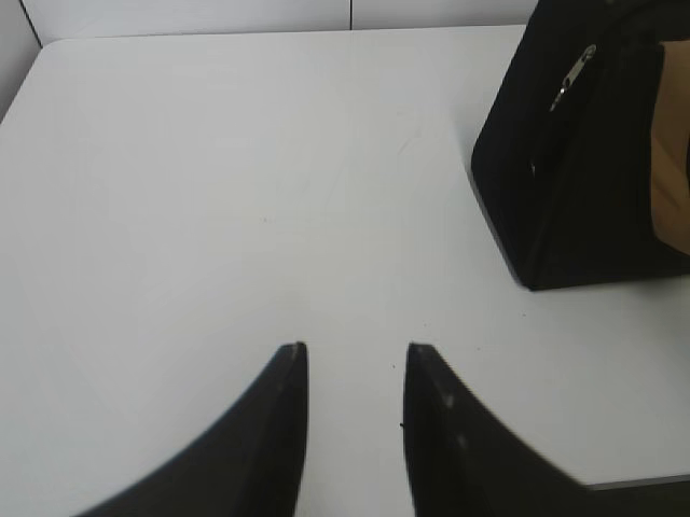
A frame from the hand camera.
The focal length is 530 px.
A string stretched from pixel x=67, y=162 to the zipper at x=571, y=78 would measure 45.5 cm.
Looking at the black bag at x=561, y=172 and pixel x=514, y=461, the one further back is the black bag at x=561, y=172.
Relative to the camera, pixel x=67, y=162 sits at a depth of 52.4 cm.
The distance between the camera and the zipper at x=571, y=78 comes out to 33.7 cm.
